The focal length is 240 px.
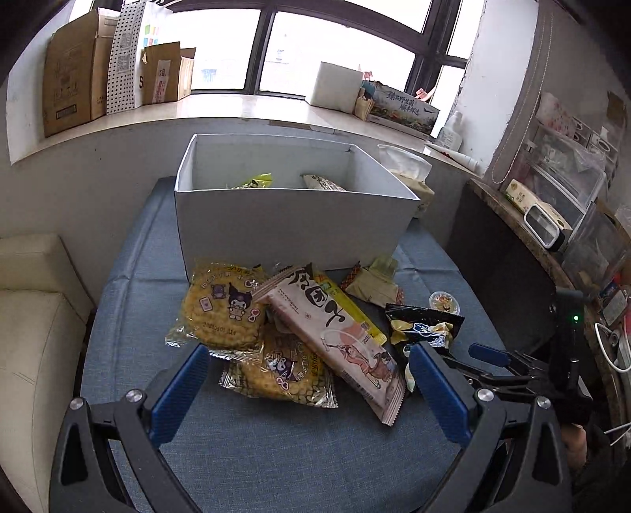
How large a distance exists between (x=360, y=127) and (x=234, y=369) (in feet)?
2.067

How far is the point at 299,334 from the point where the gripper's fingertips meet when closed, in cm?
7.2

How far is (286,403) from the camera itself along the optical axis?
0.197m

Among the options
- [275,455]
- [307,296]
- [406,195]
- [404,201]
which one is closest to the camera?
[275,455]

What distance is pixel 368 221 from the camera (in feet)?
0.919

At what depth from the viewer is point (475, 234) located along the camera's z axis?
81.3 cm

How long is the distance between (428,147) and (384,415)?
2.653 ft

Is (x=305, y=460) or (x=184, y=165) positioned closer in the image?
(x=305, y=460)

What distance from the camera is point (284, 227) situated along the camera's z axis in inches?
9.80

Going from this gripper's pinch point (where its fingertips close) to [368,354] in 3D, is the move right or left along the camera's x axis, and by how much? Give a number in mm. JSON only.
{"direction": "right", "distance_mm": 55}

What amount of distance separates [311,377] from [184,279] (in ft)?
0.605

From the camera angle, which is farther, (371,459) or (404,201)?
(404,201)

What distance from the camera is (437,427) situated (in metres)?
0.197

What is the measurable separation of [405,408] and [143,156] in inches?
24.30

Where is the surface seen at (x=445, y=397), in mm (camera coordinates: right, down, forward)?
(50, 46, 72)

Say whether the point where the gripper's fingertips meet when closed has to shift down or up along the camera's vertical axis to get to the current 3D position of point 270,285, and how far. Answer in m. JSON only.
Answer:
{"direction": "up", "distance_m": 0.024}

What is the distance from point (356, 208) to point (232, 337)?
18.5 centimetres

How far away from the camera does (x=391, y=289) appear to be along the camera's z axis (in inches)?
12.06

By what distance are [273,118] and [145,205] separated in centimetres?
30.5

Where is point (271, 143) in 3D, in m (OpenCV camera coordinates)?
(-0.066, -0.215, 0.358)

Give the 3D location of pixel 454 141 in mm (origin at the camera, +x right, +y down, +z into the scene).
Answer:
(513, -472, 658)

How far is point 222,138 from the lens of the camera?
32.4cm

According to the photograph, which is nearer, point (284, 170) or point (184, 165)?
point (184, 165)

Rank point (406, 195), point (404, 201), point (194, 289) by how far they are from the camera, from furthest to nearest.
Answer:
point (406, 195)
point (404, 201)
point (194, 289)

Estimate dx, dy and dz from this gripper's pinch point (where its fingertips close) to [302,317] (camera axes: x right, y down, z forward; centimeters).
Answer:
(-0.7, 0.3, 7.8)

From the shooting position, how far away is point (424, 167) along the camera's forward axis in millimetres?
444

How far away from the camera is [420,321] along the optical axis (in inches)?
10.29
